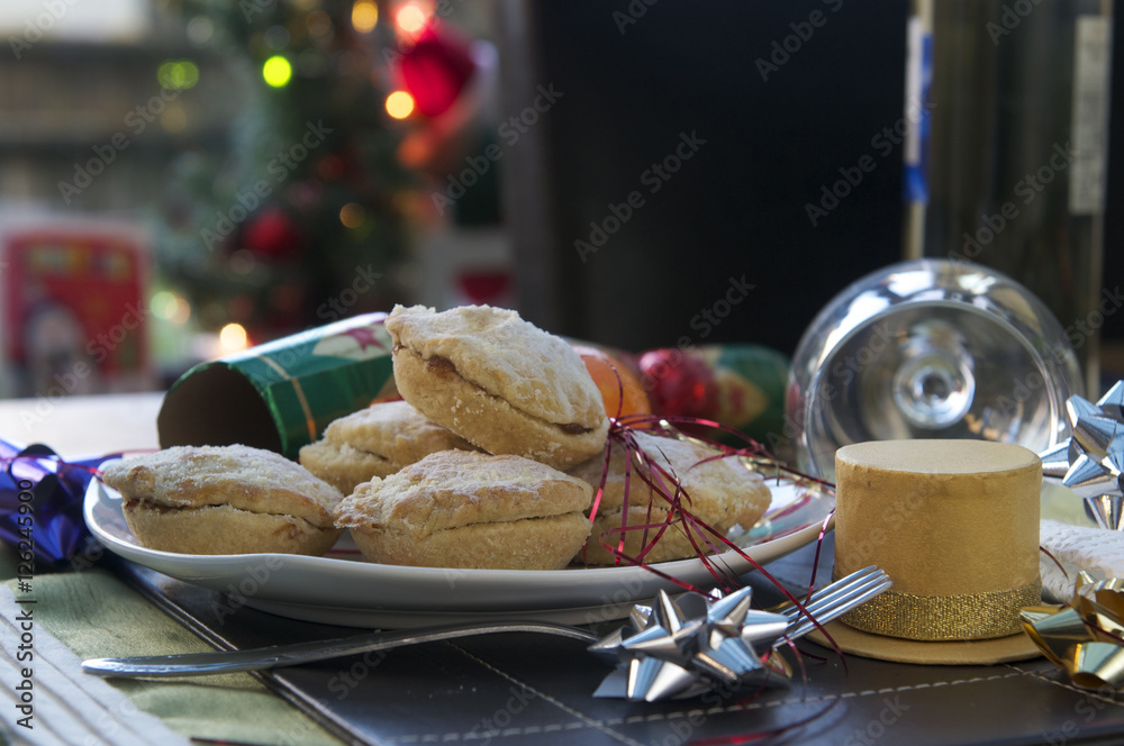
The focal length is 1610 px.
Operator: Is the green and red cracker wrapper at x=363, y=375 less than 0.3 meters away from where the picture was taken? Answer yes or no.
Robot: no
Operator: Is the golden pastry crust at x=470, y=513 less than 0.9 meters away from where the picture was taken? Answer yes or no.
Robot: yes
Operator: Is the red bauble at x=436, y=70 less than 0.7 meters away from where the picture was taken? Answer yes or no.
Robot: no
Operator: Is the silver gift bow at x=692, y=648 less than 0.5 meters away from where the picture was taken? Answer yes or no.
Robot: yes
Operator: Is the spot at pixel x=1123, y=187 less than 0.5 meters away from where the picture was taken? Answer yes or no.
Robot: no
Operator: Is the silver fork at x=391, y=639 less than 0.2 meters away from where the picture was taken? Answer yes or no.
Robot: no
